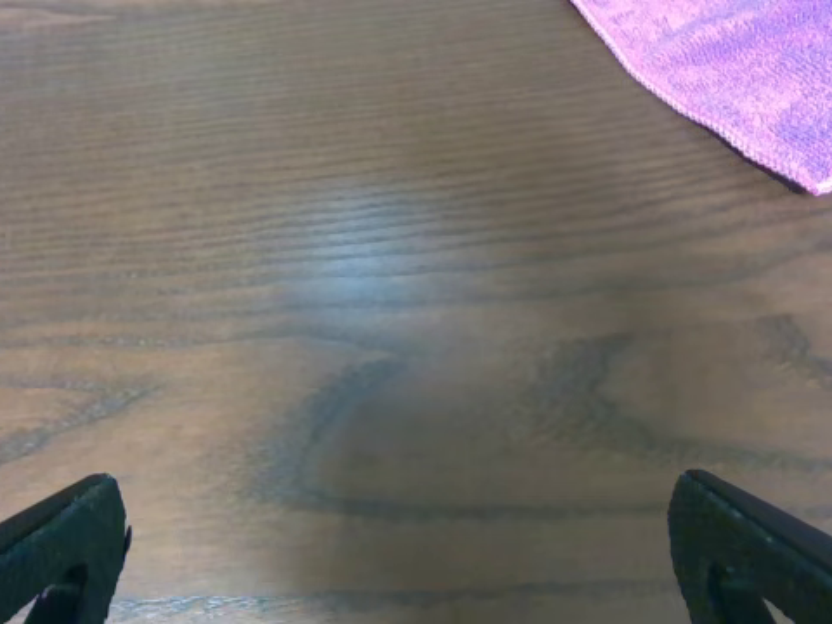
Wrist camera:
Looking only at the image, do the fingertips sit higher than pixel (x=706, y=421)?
No.
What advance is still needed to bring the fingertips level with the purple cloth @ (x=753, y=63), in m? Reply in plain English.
Depth-wise, along the approach, the purple cloth @ (x=753, y=63) lies in front of the fingers by 0.173 metres.
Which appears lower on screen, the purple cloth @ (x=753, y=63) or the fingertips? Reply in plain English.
In the picture, the fingertips appear lower than the purple cloth @ (x=753, y=63).
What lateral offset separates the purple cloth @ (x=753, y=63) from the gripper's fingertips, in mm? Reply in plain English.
Taken left-right from the claw, the purple cloth @ (x=753, y=63) is located 145 millimetres to the right.
